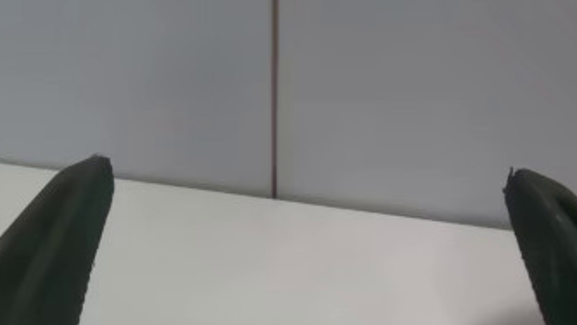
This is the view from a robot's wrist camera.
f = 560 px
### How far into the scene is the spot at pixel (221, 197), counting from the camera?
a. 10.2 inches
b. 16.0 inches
b. 16.0 inches

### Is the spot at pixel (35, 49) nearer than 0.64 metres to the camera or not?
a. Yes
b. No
a. Yes

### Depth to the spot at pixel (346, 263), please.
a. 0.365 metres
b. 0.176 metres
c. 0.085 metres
a. 0.365 metres

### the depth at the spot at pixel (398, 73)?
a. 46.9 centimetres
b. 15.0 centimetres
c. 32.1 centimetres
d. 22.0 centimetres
c. 32.1 centimetres

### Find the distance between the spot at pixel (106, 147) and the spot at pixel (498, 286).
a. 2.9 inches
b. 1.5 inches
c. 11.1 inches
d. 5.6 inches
c. 11.1 inches

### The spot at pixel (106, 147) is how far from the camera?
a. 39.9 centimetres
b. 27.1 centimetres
a. 39.9 centimetres

